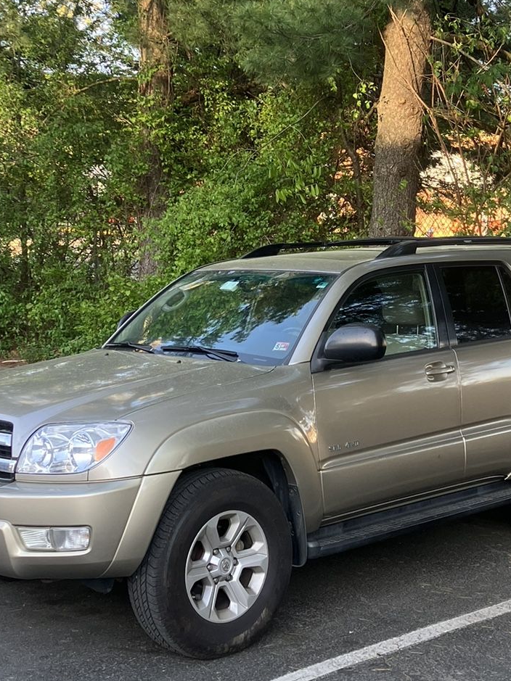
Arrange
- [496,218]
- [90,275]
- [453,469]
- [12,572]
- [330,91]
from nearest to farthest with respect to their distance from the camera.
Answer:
[12,572], [453,469], [496,218], [330,91], [90,275]

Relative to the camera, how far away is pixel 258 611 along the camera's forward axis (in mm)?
4633

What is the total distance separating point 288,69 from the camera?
9.32m

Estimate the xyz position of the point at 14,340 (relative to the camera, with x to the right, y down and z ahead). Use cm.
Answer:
(-335, -1, 1471)

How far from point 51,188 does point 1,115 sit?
1.15m

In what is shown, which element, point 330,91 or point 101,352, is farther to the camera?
point 330,91

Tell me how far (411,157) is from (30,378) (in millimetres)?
5574

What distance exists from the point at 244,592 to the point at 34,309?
9364 mm

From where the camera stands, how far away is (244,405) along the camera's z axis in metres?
4.63

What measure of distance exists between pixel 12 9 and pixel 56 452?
33.7 feet

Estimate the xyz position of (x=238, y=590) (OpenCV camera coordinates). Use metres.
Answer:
(-0.07, 1.07, 4.59)

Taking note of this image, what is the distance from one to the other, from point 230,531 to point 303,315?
1.21 meters

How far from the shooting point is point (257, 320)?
5400 millimetres

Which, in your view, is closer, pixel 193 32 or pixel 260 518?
pixel 260 518

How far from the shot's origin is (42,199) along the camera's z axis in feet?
46.1

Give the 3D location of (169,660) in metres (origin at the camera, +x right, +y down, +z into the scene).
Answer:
(-0.36, 1.35, 4.57)

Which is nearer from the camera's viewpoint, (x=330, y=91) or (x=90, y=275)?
(x=330, y=91)

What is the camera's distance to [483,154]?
9.79 meters

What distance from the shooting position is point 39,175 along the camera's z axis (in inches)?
550

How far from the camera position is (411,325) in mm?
5570

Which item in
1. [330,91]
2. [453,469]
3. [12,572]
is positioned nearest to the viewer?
[12,572]

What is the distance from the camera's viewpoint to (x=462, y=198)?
983cm

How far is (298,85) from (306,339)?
5.92 meters
